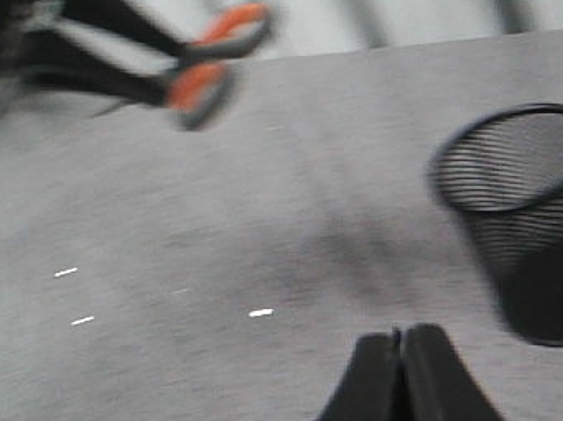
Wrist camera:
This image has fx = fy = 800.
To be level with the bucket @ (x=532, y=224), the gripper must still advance 9.2 in.
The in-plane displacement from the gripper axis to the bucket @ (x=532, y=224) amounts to 2.4 in to the right and 3.2 in down.
